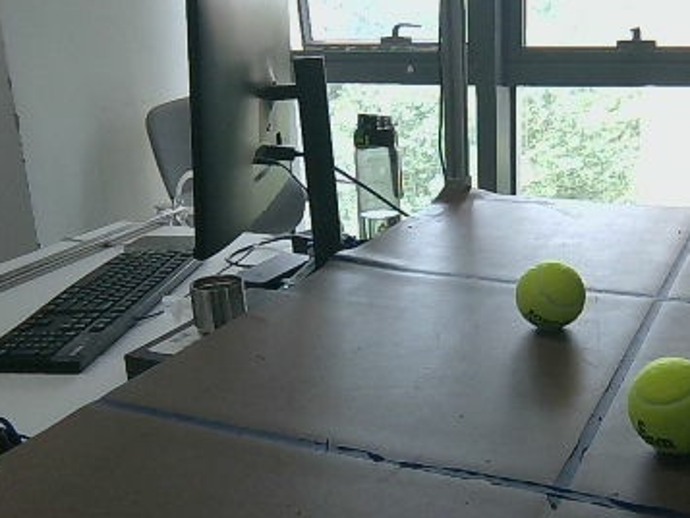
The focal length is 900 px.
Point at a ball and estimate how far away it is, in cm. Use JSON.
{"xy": [675, 399], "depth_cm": 61.5}
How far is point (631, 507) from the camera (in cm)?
58.1
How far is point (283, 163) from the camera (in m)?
1.300
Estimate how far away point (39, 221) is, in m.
2.258
